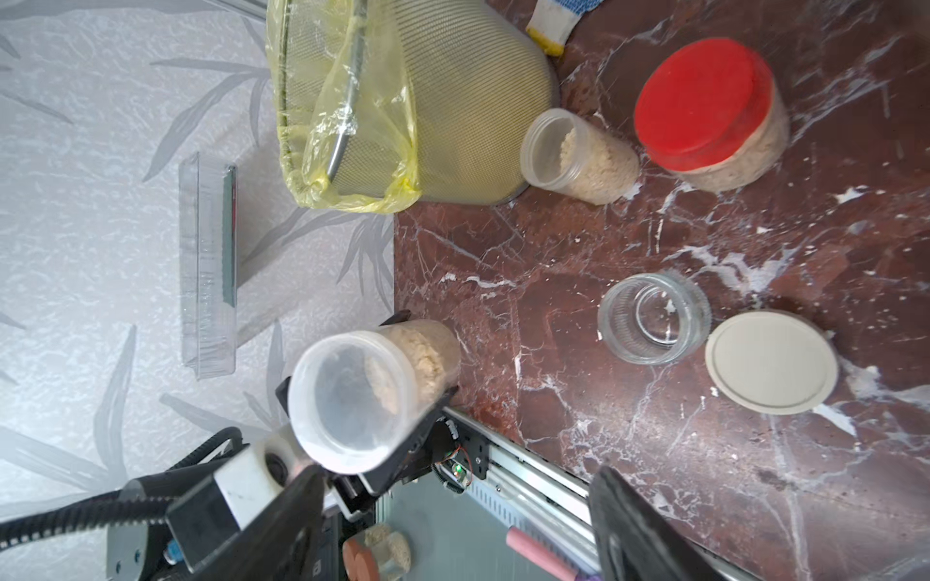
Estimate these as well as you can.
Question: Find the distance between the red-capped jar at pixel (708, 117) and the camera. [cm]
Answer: 20.1 cm from the camera.

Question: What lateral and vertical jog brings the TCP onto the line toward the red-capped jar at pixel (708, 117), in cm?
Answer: Needs 15.5 cm right and 8.8 cm up to point at the red-capped jar at pixel (708, 117).

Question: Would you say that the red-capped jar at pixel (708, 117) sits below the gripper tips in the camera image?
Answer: No.

